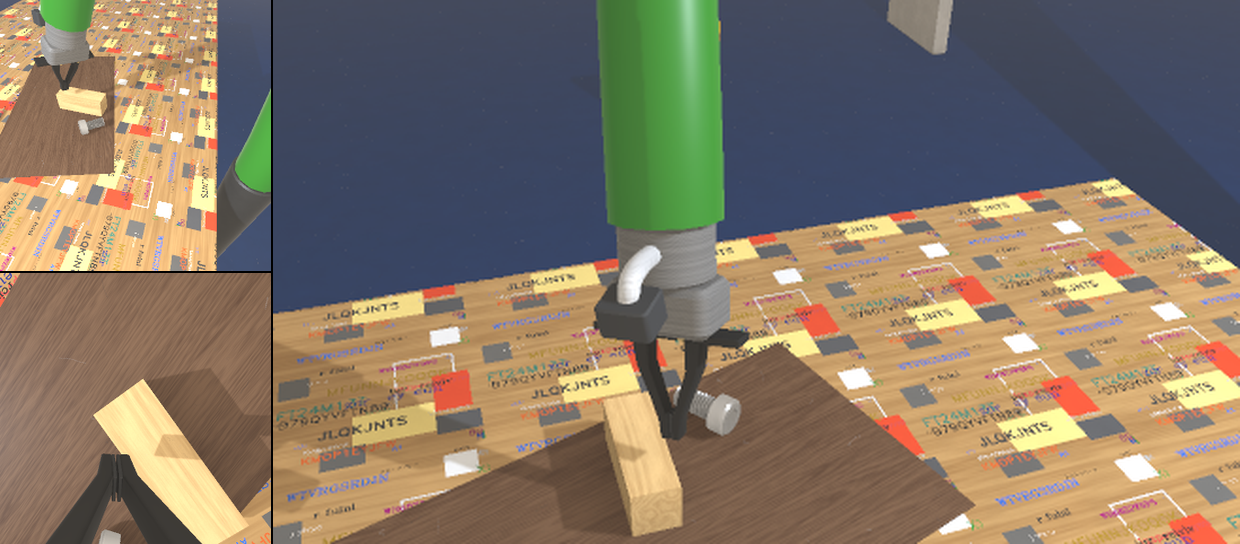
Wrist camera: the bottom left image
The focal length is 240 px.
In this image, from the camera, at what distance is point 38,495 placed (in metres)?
0.185

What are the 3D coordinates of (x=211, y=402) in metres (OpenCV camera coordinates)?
(0.054, -0.004, 0.183)

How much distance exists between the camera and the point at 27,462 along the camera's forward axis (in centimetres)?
18.3

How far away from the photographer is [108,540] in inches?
6.53

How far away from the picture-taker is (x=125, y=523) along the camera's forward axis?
188mm

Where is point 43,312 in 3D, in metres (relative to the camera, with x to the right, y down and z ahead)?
(-0.071, -0.074, 0.176)

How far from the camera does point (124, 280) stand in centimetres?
17.6

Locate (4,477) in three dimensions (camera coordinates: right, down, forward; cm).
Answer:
(-10.9, 5.8, 18.3)

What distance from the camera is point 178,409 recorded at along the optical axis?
7.21 inches

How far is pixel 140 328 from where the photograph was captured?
179mm

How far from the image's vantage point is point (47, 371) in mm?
179

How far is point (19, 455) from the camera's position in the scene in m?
0.182
